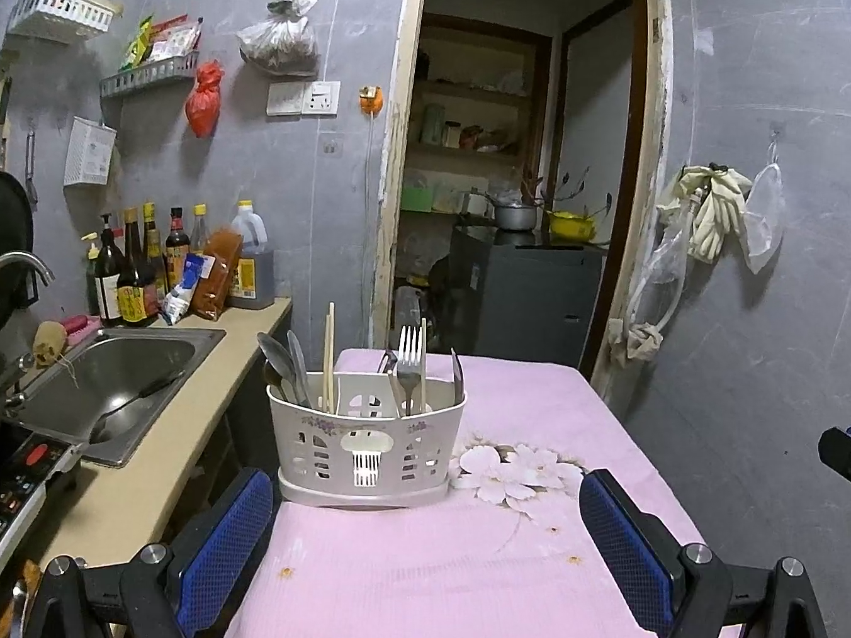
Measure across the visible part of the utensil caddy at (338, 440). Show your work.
True span ~ 17.3 cm
Edges: (276, 440), (454, 440)
Span in pixels = 454 - 276 = 178 px
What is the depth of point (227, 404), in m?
0.53
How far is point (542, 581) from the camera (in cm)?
31.3
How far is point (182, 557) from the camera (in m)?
0.06
